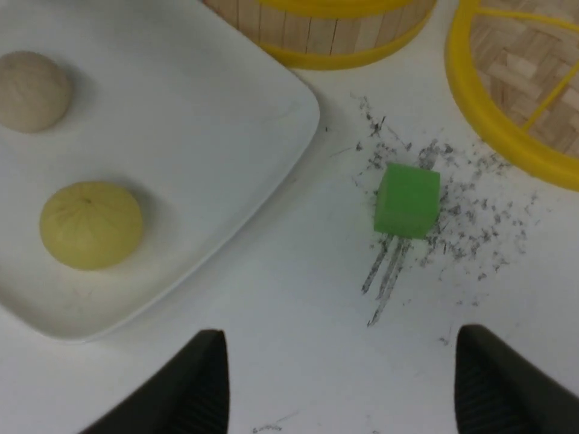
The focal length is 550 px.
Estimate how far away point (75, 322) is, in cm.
32.0
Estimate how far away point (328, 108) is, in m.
0.42
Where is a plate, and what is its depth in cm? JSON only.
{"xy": [187, 127], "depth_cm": 38.8}
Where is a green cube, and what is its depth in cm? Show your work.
Position in the image: (407, 194)
Endpoints: (401, 236), (415, 167)
Span in pixels = sqrt((415 - 401)**2 + (236 - 167)**2) = 70 px
True span ~ 4.7 cm
Distance from the camera = focal length * true span / span in pixels = 550 * 4.7 / 70 = 36.9 cm
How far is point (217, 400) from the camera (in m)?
0.11
